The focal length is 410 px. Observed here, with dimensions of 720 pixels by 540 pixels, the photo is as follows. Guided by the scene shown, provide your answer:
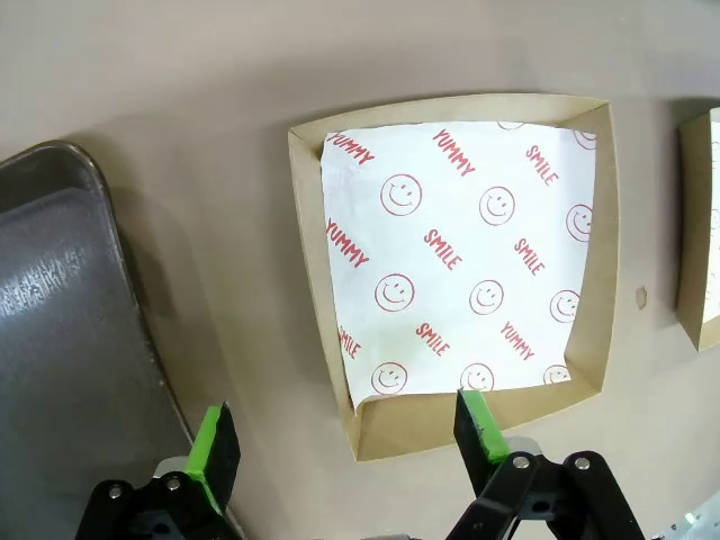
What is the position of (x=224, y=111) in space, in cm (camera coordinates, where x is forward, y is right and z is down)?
(15.4, -5.3, -6.9)

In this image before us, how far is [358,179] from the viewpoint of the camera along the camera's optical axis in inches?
6.53

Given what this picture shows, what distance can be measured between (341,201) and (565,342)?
140 millimetres

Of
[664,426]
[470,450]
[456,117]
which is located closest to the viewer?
[470,450]

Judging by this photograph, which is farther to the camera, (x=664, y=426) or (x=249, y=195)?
(x=664, y=426)

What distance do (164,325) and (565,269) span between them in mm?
196

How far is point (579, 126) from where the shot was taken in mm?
156

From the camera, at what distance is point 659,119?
0.561ft

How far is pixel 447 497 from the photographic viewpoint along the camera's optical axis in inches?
9.06

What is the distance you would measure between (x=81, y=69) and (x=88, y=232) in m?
0.076

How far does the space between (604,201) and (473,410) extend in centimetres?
11.3

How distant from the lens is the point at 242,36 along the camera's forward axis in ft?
0.476

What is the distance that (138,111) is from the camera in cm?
14.9

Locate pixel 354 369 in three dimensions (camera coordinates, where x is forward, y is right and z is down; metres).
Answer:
(0.188, 0.001, 0.043)

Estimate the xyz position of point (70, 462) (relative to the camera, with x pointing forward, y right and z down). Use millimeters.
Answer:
(191, -175, 114)

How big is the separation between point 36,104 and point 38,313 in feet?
0.341

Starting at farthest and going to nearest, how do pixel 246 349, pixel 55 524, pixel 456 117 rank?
pixel 55 524 > pixel 246 349 > pixel 456 117

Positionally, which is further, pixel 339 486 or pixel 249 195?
pixel 339 486

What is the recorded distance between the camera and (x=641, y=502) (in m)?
0.279

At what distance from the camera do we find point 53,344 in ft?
0.555

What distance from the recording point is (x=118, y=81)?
5.63 inches

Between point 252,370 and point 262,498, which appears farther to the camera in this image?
point 262,498

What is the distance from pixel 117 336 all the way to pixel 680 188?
1.047ft
